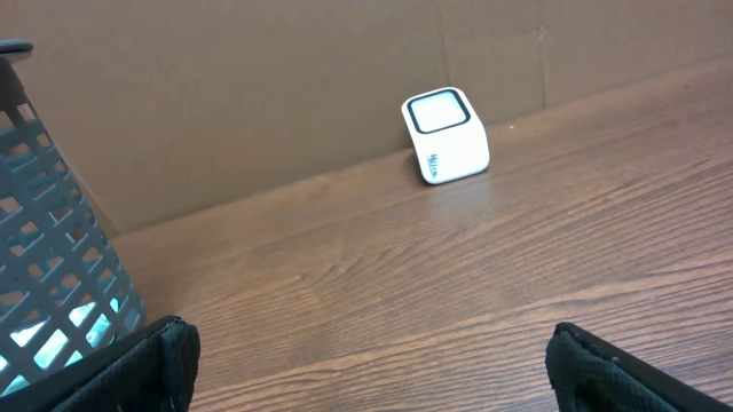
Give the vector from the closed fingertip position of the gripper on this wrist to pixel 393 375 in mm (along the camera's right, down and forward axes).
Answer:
(20, 90, 177)

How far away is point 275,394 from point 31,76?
60.0 centimetres

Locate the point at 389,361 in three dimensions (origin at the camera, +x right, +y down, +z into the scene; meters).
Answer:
(0.017, 0.118, 0.284)

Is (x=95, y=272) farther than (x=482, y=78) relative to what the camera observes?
No

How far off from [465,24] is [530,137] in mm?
191

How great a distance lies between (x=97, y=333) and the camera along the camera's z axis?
29.2 cm

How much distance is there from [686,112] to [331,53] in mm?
479

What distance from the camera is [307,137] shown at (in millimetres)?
614

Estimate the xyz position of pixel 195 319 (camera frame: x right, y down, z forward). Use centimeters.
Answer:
(-18.3, 11.9, 39.2)

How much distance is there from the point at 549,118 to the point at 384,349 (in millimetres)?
455

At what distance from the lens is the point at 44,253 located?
26.0 centimetres

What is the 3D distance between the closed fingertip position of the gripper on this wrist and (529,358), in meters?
0.207

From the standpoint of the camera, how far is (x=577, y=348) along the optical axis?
0.083 metres

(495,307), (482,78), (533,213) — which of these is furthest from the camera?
(482,78)

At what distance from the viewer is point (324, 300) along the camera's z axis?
14.25 inches

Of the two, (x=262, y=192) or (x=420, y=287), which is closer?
(x=420, y=287)

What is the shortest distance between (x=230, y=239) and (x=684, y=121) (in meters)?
0.607

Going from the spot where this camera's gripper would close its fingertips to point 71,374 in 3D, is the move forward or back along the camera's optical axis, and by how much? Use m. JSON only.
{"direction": "back", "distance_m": 0.032}

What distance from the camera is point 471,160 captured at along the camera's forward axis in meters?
0.475

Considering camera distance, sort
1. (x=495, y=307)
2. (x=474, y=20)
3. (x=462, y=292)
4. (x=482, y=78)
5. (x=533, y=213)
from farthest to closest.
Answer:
1. (x=482, y=78)
2. (x=474, y=20)
3. (x=533, y=213)
4. (x=462, y=292)
5. (x=495, y=307)

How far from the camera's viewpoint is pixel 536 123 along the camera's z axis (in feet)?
1.856

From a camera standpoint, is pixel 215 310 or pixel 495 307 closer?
pixel 495 307

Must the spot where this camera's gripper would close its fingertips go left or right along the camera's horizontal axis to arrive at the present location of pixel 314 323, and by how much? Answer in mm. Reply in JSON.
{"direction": "left", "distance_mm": 48}

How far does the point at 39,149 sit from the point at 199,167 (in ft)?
1.172

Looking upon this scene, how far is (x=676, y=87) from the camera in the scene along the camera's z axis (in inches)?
21.16

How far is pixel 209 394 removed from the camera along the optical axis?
0.304 m

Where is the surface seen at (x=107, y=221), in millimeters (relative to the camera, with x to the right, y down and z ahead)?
(-474, 26, 670)
